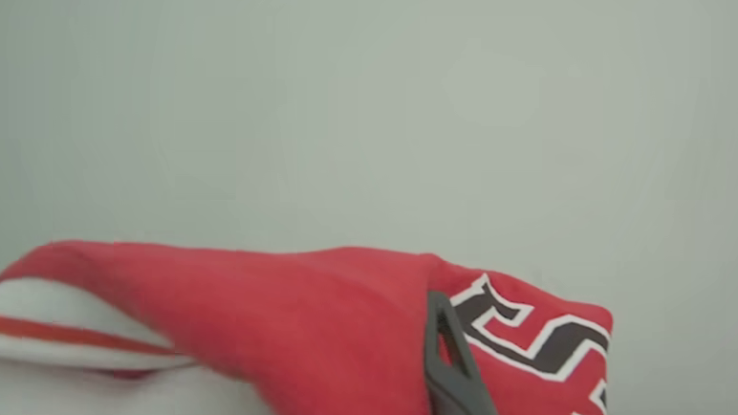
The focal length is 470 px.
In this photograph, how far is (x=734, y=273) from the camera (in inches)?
21.05

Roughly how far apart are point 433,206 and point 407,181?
0.156 ft

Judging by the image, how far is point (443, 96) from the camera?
59.4 centimetres

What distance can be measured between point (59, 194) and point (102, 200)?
3.11 inches

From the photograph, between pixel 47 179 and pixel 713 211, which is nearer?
pixel 713 211

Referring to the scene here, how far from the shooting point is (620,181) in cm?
55.4

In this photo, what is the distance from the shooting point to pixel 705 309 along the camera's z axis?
21.74 inches

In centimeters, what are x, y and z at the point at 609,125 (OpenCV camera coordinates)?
(28.6, -9.9, 54.6)

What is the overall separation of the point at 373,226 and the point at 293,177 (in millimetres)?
129

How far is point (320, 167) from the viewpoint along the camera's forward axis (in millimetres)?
655

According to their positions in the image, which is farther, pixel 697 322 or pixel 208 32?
pixel 208 32

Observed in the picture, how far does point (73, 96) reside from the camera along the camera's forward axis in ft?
2.403

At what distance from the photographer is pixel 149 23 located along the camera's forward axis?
0.678 metres

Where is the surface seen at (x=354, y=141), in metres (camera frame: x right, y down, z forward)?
(-0.020, -0.085, 0.636)

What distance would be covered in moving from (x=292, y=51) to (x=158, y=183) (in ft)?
0.930

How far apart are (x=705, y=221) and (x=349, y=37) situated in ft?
1.628

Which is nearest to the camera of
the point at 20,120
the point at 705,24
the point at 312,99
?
the point at 705,24

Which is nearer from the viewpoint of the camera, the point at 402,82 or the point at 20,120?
the point at 402,82

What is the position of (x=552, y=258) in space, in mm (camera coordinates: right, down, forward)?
(241, 66, 595)

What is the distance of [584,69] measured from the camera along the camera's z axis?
1.779 ft

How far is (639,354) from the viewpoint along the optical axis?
58.7cm

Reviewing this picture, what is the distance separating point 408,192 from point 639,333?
0.370 meters

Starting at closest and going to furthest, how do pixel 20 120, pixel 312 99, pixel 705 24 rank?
1. pixel 705 24
2. pixel 312 99
3. pixel 20 120
